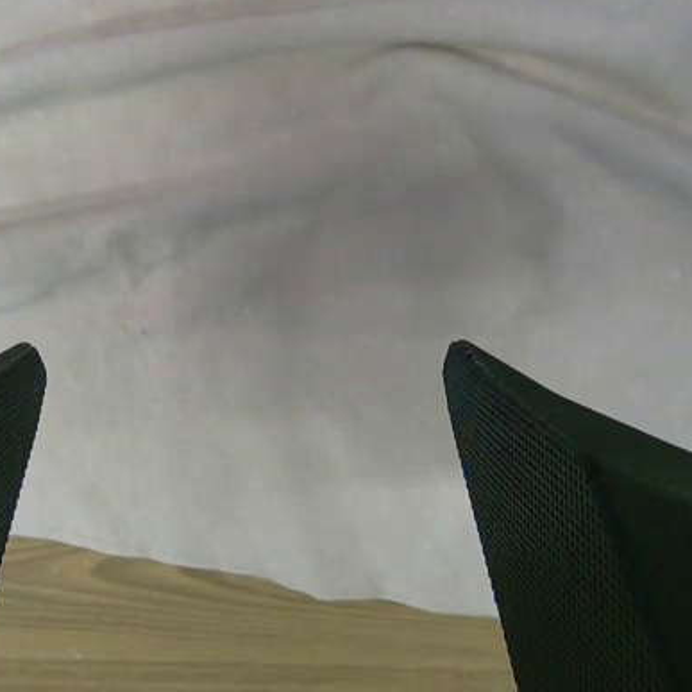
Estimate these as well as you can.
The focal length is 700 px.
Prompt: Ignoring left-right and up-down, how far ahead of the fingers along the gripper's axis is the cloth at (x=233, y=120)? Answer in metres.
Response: The approach depth from the fingertips to the cloth at (x=233, y=120) is about 0.065 metres.

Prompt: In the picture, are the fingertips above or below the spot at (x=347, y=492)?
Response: The fingertips appear above the spot at (x=347, y=492) in the picture.

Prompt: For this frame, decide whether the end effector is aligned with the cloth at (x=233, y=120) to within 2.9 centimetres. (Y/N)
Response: Y

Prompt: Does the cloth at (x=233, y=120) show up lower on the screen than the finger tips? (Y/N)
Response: N.

